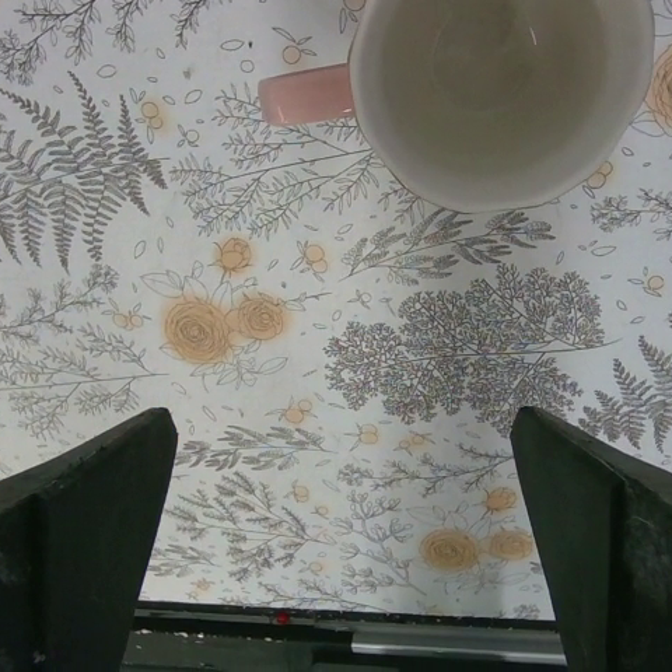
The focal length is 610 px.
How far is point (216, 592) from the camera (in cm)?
46.4
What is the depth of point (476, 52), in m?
0.261
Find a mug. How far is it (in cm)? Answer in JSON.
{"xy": [490, 87], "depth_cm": 26.7}
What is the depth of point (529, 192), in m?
0.184
